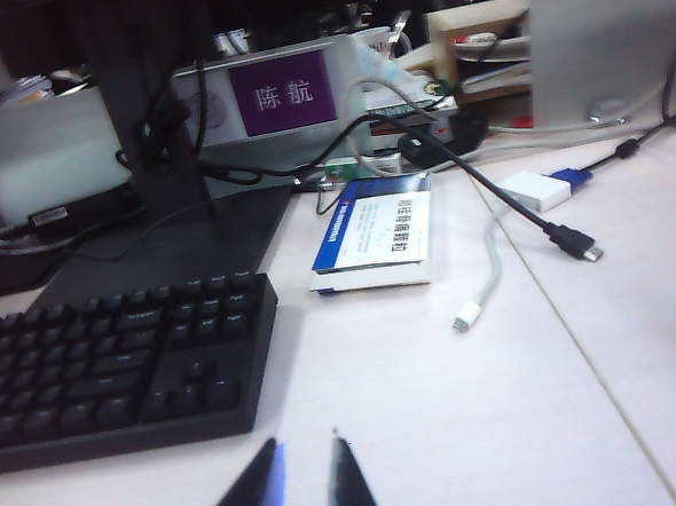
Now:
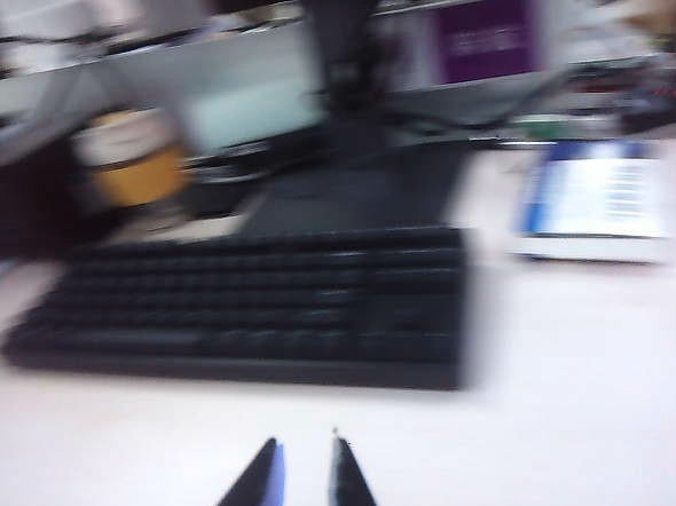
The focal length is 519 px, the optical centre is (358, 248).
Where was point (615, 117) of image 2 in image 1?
[402, 155]
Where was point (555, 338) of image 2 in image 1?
[340, 364]
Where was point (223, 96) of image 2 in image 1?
[28, 162]
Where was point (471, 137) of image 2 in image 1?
[283, 183]
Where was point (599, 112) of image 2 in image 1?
[389, 152]
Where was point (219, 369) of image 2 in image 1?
[9, 454]
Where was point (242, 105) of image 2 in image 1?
[50, 170]
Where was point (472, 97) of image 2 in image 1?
[282, 146]
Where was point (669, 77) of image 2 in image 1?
[446, 117]
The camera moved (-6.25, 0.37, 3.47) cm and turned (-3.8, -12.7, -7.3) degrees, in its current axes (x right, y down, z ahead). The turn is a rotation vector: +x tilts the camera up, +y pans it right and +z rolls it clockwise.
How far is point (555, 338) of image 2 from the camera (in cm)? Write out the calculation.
Same point in image 1: (340, 364)
Lens distortion: small
Corrected for the turn = (340, 364) rotated by (3.8, 12.7, 7.3) degrees = (443, 334)
Parallax in x = 443 − 555 = -112 px
Pixels from centre = 443 − 358 = 85 px
Depth = (focal length × move right − pixels from centre × move ahead) / parallax = (519 × (-6.25) − 85 × 3.47) / (-112) = (-3243.75 − 294.95) / (-112) = -3538.7 / (-112) = 31.6 cm
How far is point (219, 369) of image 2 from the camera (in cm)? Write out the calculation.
Same point in image 1: (9, 454)
Lens distortion: small
Corrected for the turn = (9, 454) rotated by (3.8, 12.7, 7.3) degrees = (144, 362)
Parallax in x = 144 − 219 = -75 px
Pixels from centre = 144 − 358 = -214 px
Depth = (focal length × move right − pixels from centre × move ahead) / parallax = (519 × (-6.25) − (-214) × 3.47) / (-75) = (-3243.75 − (-742.58)) / (-75) = -2501.17 / (-75) = 33.3 cm
